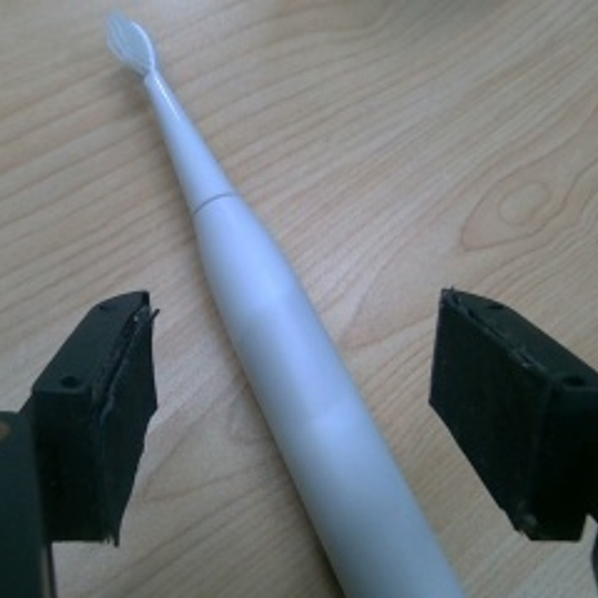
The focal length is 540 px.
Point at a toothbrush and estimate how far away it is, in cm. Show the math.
Location: (275, 337)
Edges: (229, 335), (307, 296)
Apparent size = sqrt((307 - 229)^2 + (335 - 296)^2) = 87 px
Real size ≈ 2.4 cm
Depth = focal length * real size / apparent size = 540 * 2.4 / 87 = 14.9 cm
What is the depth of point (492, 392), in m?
0.082
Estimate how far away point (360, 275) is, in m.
0.173
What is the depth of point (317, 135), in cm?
19.3
